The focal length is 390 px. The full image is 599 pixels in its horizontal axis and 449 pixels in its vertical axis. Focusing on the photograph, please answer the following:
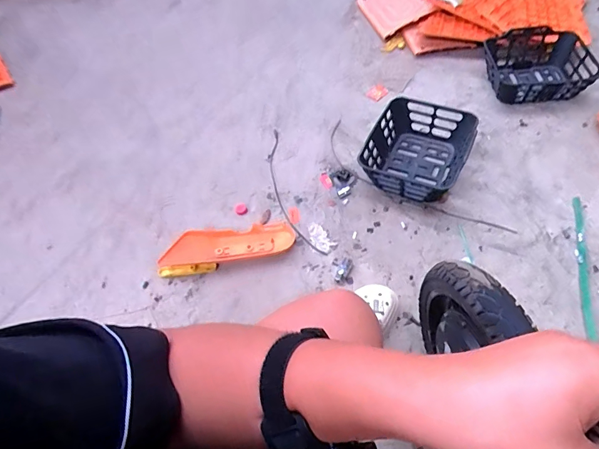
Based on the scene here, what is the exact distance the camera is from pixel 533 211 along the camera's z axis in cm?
106.0

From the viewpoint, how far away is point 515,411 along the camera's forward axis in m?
0.187

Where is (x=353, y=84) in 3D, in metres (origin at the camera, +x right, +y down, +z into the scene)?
(0.201, -0.519, 1.444)

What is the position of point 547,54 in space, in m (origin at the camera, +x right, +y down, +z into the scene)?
(0.927, -0.640, 1.392)

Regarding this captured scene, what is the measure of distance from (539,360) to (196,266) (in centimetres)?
95.3

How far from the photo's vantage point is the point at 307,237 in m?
1.082

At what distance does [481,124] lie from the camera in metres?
1.282

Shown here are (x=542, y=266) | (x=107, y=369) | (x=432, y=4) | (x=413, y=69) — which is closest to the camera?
(x=107, y=369)

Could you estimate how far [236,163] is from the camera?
1.257 meters

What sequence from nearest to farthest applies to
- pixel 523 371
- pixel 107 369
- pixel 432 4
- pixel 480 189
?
pixel 523 371 → pixel 107 369 → pixel 480 189 → pixel 432 4

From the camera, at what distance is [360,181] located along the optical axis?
117.6 centimetres

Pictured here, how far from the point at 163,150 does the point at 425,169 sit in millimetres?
832

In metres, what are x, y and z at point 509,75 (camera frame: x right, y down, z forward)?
(0.798, -0.567, 1.430)

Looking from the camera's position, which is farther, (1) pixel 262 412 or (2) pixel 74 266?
(2) pixel 74 266

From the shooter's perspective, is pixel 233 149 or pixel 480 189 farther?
pixel 233 149

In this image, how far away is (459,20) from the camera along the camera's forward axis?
60.82 inches

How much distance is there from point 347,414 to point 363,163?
3.158 ft

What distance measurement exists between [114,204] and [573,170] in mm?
1395

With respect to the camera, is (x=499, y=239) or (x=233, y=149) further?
(x=233, y=149)

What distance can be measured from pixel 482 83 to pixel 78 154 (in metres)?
1.421

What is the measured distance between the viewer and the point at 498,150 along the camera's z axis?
3.960ft

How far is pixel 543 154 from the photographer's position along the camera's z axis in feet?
3.888

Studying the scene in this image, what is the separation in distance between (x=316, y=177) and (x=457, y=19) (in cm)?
97.4
